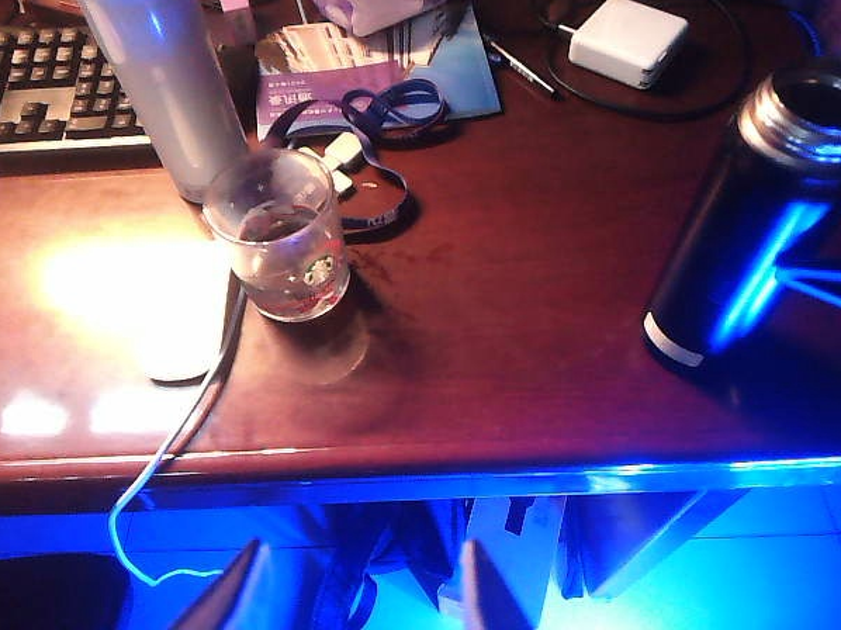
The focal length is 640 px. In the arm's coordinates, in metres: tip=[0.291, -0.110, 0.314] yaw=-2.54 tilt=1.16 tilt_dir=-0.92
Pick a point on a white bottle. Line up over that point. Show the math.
White bottle: pixel (159, 73)
Going straight down, the gripper lands: below the picture
Error right in the picture ~ -0.177 m
Error up in the picture ~ 0.329 m
Picture right, in the arm's axes = (cos(yaw), sin(yaw)) = (cos(-2.54), sin(-2.54)) = (-0.824, -0.566)
Picture up, in the arm's axes = (-sin(yaw), cos(yaw)) = (0.566, -0.824)
Move = error right * picture right + error up * picture up = -0.177 * (-0.824, -0.566) + 0.329 * (0.566, -0.824) = (0.332, -0.171) m
Goal = tip + move = (0.291, -0.110) + (0.332, -0.171) = (0.623, -0.281) m
Distance to move = sqrt(0.332**2 + (-0.171)**2) = 0.373 m
Already lined up (within 0.02 m)? 0.373 >= 0.02, so no
